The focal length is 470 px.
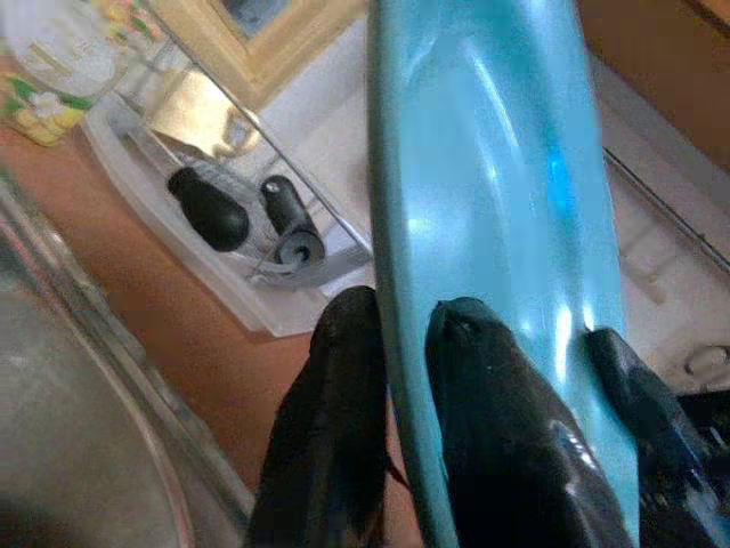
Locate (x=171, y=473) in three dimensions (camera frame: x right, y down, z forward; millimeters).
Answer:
(-83, 85, 196)

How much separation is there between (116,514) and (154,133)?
366mm

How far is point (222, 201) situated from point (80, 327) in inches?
7.35

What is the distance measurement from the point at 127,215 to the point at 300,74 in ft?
1.489

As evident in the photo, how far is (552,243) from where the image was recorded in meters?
0.209

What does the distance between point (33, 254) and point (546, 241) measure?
0.797 feet

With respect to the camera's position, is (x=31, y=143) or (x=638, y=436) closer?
(x=638, y=436)

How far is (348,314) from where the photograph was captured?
0.078 m

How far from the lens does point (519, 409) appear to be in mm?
61

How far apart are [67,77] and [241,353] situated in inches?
8.62

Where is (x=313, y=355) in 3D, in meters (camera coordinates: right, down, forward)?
(-0.008, 0.013, 0.073)

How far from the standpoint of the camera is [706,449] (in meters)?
0.206

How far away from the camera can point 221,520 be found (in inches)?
7.63

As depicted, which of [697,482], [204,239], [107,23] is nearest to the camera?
[697,482]

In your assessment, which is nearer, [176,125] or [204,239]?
[204,239]

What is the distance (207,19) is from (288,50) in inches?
5.54

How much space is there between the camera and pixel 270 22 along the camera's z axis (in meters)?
0.660

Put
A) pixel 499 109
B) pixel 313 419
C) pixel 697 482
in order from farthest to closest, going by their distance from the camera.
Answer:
pixel 697 482 → pixel 499 109 → pixel 313 419

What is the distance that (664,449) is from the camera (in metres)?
0.205

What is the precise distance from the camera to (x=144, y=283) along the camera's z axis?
297 millimetres

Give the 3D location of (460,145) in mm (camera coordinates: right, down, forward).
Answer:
(30, -41, 147)

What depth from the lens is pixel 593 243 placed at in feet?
0.727

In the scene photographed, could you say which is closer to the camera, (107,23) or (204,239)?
(107,23)
